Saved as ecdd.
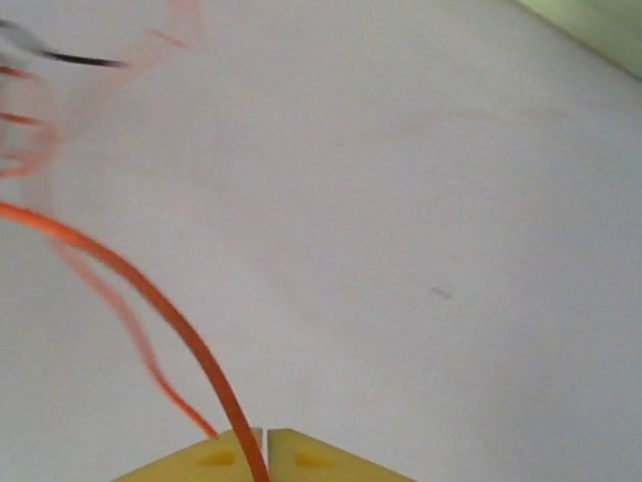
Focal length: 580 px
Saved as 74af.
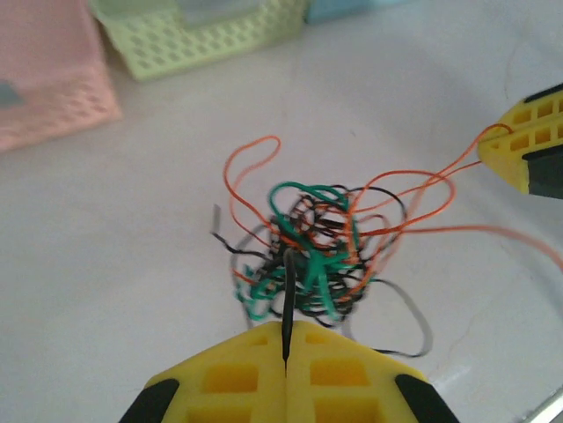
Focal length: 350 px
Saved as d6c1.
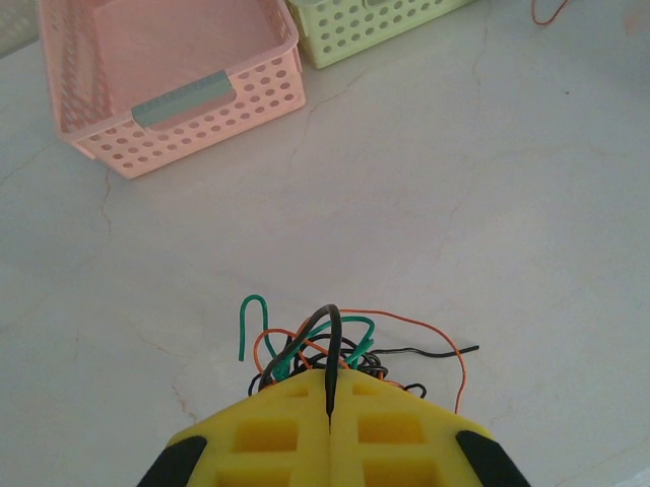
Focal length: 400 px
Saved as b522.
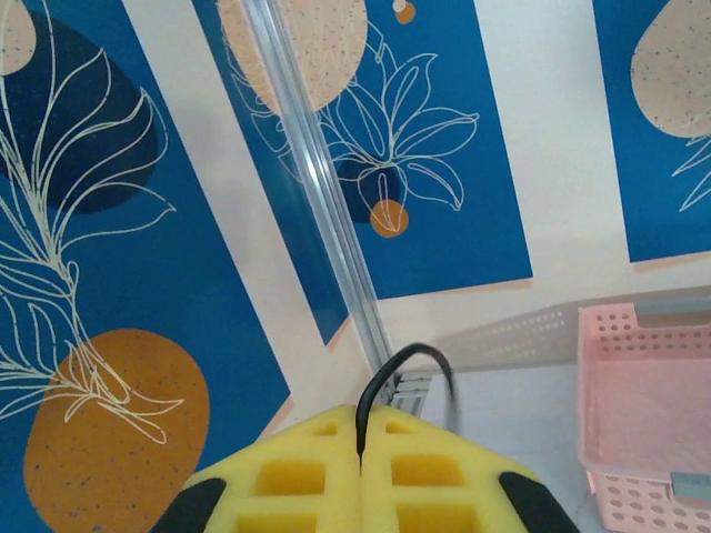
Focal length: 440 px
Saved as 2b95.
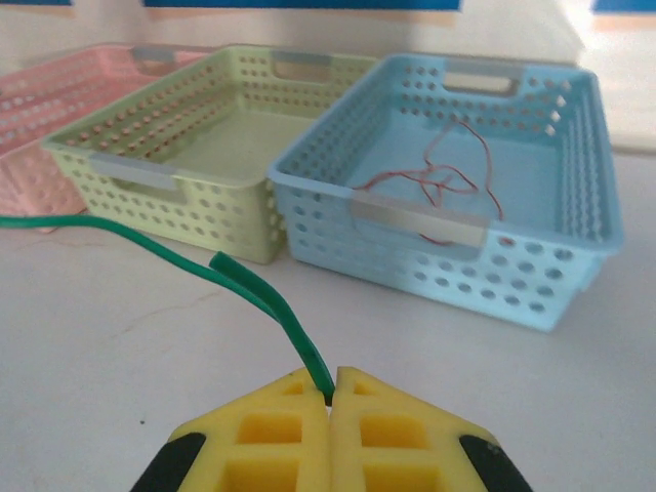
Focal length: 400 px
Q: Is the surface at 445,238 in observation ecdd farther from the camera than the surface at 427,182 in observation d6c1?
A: No.
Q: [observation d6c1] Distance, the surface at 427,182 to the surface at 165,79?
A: 29.8 cm.
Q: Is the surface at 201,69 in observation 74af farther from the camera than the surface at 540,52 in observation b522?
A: No.
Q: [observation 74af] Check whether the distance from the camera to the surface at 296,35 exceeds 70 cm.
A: No.
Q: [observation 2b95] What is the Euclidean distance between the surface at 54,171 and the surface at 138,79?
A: 27.5 cm.
